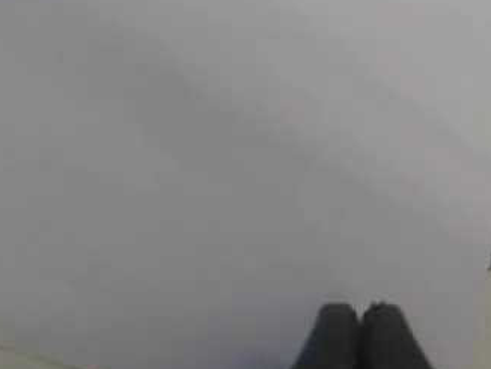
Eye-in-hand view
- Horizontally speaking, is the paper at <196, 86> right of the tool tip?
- no
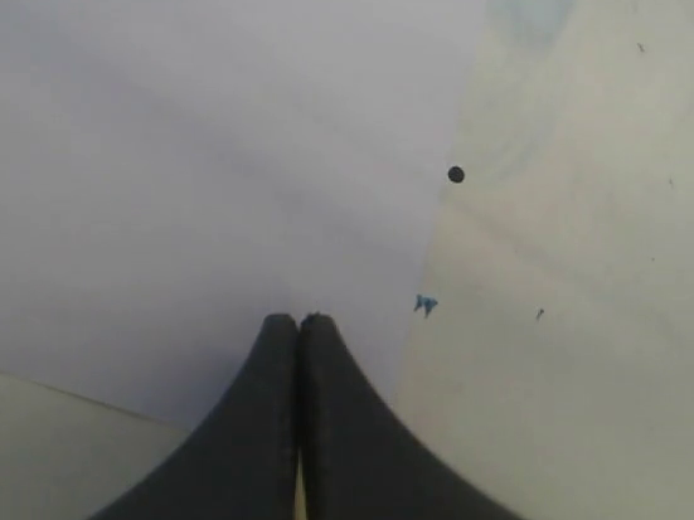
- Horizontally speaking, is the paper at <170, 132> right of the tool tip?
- no
